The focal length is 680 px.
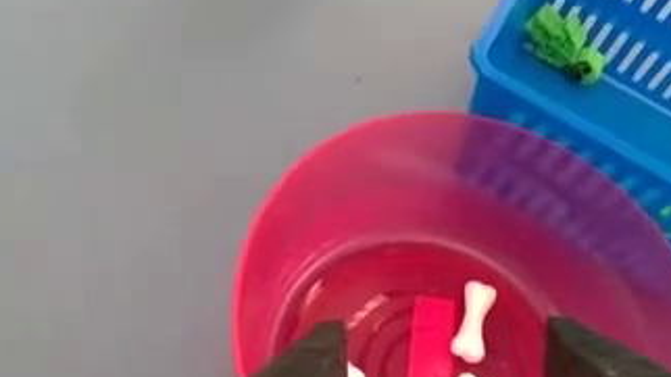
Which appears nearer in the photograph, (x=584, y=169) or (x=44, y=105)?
(x=584, y=169)

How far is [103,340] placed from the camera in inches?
6.82

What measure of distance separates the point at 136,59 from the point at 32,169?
52mm

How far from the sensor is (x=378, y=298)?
19.3cm

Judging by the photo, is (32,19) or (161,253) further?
(32,19)

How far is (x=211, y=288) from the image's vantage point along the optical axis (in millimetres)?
188

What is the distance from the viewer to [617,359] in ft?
0.274

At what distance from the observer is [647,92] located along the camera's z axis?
0.268 meters

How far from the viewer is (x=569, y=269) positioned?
196 mm

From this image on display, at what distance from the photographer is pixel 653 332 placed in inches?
6.82

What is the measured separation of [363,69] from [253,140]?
0.175 feet

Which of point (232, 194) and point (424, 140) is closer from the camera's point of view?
point (424, 140)

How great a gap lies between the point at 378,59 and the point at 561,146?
0.305ft

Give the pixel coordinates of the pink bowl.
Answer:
(321,209)

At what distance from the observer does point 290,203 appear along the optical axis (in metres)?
0.163

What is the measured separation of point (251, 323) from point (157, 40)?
0.121 metres

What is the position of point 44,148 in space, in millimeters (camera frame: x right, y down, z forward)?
(-83, -11, 202)

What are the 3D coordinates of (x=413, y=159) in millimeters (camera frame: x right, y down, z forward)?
(22, -8, 187)
